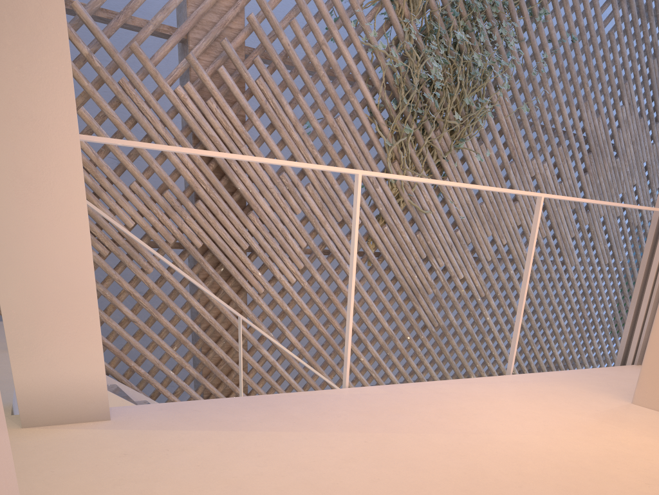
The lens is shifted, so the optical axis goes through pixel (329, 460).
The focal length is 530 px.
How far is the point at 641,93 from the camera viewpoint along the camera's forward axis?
3.58m

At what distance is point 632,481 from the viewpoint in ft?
2.82

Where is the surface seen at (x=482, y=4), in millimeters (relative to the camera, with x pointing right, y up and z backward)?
(783, 2335, -2713)

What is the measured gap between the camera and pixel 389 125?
266 cm

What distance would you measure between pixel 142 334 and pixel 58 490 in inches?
71.6

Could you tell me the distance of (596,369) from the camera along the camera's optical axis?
1.72 m

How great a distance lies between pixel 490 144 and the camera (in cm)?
310

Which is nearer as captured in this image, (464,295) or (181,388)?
(181,388)

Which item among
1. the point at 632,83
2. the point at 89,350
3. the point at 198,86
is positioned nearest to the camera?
the point at 89,350

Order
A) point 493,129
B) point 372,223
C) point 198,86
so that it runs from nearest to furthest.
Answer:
point 198,86
point 372,223
point 493,129

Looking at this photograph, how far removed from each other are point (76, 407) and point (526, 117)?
129 inches

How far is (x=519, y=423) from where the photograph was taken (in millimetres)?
1129

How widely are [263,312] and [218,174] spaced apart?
0.63m

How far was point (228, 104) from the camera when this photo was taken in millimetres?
2282

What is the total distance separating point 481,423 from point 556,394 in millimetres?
399

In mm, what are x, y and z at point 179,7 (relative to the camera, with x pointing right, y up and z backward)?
(-608, 1830, -2141)

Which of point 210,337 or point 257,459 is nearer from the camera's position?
point 257,459

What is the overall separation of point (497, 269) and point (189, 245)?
2.04 m

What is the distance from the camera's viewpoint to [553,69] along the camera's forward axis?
3.09m

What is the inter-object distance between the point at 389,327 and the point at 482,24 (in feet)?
5.13

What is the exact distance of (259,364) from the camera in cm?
275

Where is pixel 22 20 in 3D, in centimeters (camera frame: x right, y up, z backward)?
(-44, 63, -76)

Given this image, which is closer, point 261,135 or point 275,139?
point 261,135
